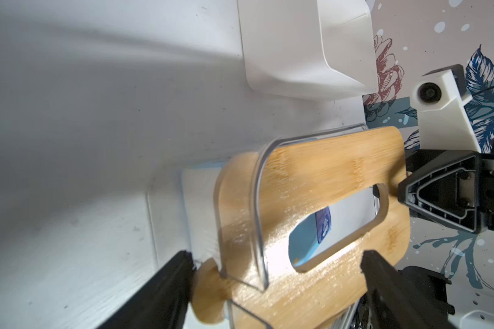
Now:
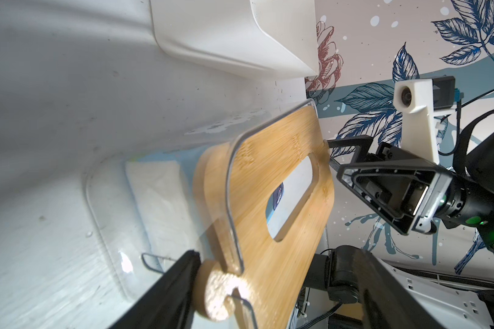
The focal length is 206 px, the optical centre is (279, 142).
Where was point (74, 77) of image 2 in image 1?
[203, 115]
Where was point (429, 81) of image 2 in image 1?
moved
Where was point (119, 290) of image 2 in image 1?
hidden
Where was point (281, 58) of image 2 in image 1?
[344, 84]
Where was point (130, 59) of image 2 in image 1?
[232, 98]
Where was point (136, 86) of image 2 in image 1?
[235, 117]
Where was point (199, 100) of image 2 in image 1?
[274, 123]
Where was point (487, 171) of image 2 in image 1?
moved
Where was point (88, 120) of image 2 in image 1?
[210, 144]
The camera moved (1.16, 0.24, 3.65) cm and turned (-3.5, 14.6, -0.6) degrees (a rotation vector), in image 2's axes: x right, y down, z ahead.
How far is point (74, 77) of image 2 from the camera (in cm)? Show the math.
Same point in image 1: (203, 115)
Lens distortion: small
Without the rotation = (203, 115) rotated by (3.5, -14.6, 0.6) degrees = (135, 96)
Shift in x = 135 - 74 = 61 px
Pixels from centre = 135 - 279 = -144 px
Depth = (focal length * move right - pixels from centre * move ahead) / shift = (206 * 1.16 - (-144) * 3.65) / 61 = (238.96 - (-525.6)) / 61 = 764.56 / 61 = 12.5 cm
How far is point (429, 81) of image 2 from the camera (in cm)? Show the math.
Same point in image 1: it moved, so can't triangulate
Depth: about 20.5 cm
